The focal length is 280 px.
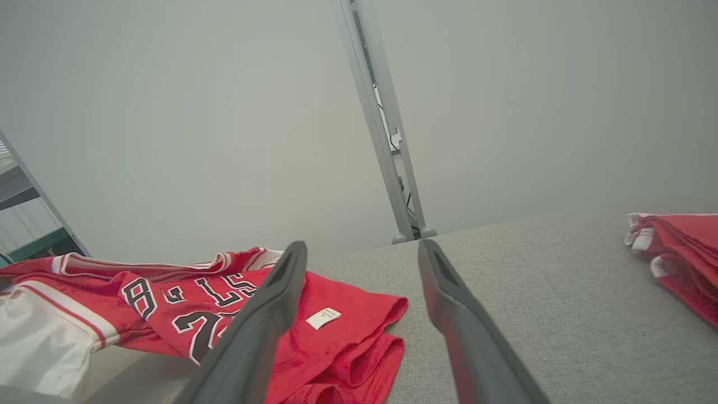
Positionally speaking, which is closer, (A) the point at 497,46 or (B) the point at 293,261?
(B) the point at 293,261

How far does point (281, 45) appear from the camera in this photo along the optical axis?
0.564 m

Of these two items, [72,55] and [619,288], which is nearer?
[619,288]

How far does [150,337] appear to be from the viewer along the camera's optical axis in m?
0.257

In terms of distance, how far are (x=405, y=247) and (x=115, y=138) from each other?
2.540ft

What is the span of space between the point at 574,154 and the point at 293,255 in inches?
27.42

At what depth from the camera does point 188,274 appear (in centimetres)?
33.1

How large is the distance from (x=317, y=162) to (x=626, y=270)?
57.1 centimetres

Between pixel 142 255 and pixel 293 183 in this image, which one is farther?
pixel 142 255

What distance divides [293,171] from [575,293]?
0.590 m

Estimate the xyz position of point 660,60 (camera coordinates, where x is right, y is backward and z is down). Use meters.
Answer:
(0.569, -0.480, -0.306)

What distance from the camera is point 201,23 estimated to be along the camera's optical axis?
1.839 feet

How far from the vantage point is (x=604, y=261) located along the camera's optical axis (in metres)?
0.251

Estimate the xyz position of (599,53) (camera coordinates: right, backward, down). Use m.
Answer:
(0.453, -0.492, -0.319)

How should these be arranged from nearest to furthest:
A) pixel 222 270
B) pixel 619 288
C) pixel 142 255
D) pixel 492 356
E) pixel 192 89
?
pixel 492 356 < pixel 619 288 < pixel 222 270 < pixel 192 89 < pixel 142 255

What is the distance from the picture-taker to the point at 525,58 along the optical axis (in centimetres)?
51.6

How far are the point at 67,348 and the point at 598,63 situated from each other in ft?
2.831

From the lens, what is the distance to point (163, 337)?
0.246m

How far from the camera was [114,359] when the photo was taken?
356 mm

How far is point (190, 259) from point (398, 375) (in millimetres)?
799

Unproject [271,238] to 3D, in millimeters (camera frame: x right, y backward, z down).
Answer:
(-236, -757, 40)

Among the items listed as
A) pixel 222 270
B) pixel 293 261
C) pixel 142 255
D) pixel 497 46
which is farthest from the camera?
pixel 142 255

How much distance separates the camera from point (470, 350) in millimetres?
65
